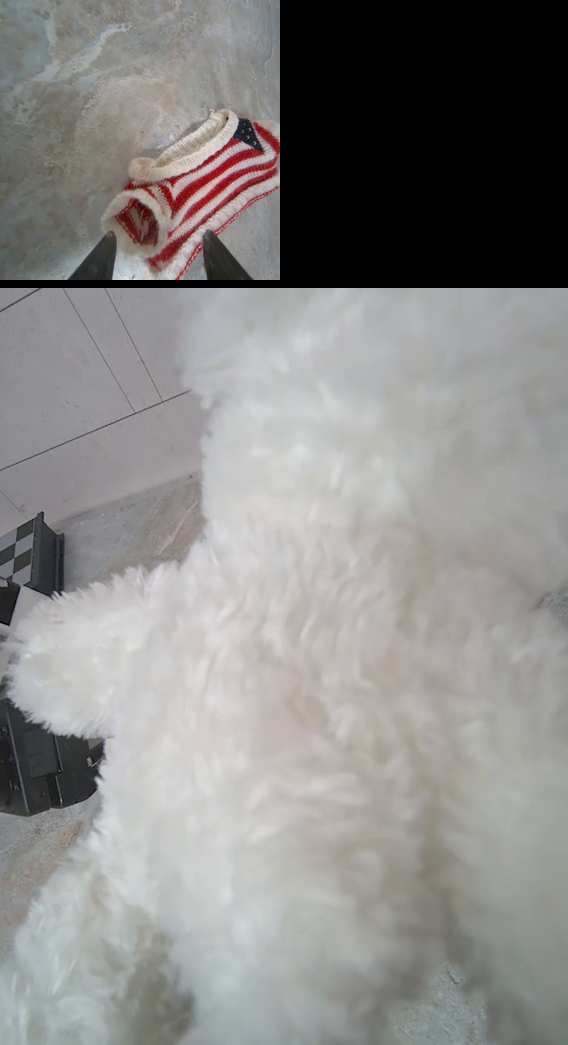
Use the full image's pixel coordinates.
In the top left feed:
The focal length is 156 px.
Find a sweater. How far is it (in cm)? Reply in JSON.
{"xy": [209, 174], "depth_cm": 15.0}
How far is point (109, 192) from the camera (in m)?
0.121
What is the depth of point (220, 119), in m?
0.169
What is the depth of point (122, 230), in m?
0.112
